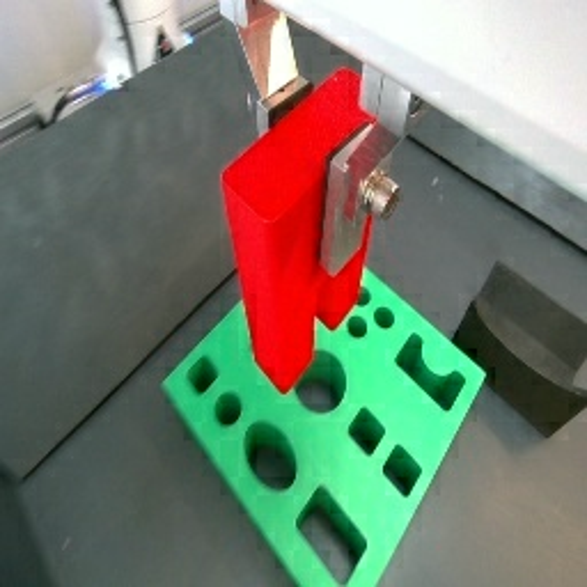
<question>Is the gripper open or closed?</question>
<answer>The gripper is closed around an object.</answer>
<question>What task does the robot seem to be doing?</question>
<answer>It seems to be fitting a held piece into a matching hole in a board.</answer>
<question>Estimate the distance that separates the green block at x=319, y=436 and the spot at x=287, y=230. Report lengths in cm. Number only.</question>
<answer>24</answer>
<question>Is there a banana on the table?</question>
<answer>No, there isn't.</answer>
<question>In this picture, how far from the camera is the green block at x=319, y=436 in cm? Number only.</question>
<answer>33</answer>
